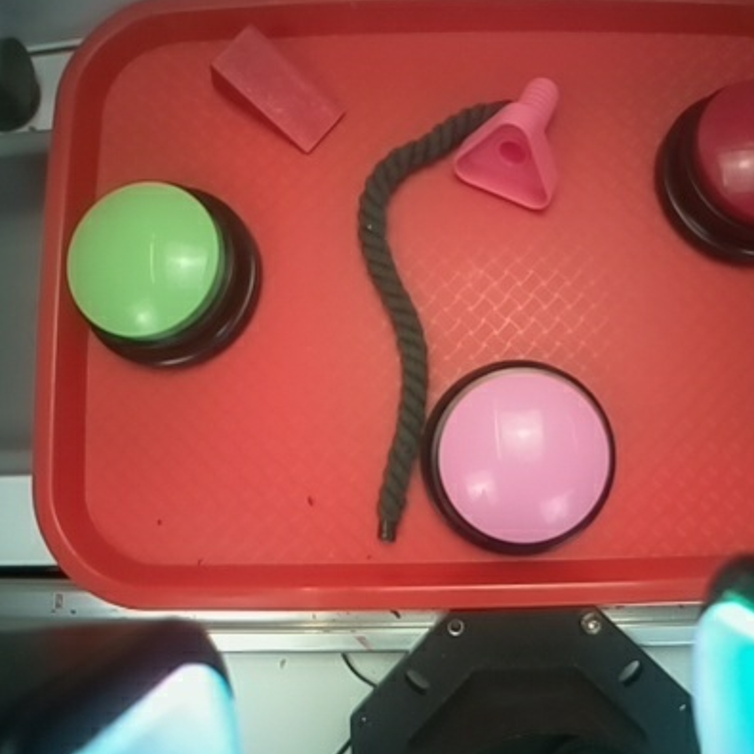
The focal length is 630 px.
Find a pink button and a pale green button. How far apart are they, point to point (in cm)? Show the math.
Pink button: pixel (524, 452), depth ~ 25.3 cm
Pale green button: pixel (145, 263), depth ~ 26.7 cm
Gap across the image ~ 18.2 cm
Depth gap = 26.7 - 25.3 = 1.4 cm
Straight-line distance = sqrt(gap across the image**2 + depth gap**2) = sqrt(18.2**2 + 1.4**2) = 18.3 cm
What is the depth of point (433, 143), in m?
0.299
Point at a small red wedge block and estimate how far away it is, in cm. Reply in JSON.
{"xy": [277, 90], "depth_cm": 30.4}
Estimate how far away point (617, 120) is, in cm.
30.5
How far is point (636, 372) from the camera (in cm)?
29.2
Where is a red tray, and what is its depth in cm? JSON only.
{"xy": [694, 480], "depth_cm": 28.8}
